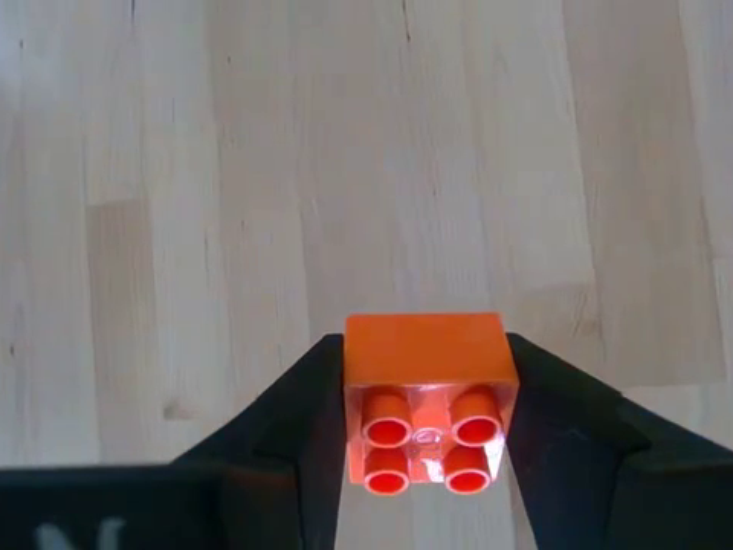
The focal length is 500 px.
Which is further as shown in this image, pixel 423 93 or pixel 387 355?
pixel 423 93

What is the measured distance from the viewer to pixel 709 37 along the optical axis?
216 mm

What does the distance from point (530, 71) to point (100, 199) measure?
10.08 inches

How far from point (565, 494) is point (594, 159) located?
195 millimetres

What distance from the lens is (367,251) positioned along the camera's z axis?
0.256 metres

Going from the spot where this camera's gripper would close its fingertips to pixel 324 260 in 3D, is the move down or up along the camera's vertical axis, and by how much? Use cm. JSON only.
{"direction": "up", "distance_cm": 2.5}

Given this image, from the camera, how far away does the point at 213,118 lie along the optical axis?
0.929 feet

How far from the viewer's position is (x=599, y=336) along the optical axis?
225 mm

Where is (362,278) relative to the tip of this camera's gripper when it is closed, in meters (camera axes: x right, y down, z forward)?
(-0.013, -0.016, 0.147)

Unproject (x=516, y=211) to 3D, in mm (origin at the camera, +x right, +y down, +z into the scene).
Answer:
(72, -30, 236)

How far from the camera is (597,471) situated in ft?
0.203

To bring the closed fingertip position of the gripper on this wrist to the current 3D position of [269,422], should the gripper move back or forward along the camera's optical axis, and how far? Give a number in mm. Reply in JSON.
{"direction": "back", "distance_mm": 43}

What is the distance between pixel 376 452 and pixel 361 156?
7.39 inches

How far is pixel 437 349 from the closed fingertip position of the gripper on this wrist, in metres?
0.014

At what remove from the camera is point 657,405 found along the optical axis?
21.8 cm

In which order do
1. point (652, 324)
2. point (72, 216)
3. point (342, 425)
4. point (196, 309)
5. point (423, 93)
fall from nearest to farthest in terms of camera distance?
point (342, 425)
point (652, 324)
point (423, 93)
point (196, 309)
point (72, 216)

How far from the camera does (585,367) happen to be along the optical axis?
22.6cm

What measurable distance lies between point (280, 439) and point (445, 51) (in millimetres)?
234

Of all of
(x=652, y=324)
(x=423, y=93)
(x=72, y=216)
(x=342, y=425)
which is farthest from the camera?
(x=72, y=216)

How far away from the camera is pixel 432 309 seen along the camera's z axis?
0.246 metres

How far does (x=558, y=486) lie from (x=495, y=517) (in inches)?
7.34

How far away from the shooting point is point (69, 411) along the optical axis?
0.996 feet

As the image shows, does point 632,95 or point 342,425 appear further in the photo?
point 632,95

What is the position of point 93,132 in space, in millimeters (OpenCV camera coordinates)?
(-169, -88, 306)

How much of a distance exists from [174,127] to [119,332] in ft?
0.412

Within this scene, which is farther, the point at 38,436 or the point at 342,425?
the point at 38,436

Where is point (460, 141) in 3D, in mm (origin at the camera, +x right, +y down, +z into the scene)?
(47, -66, 245)
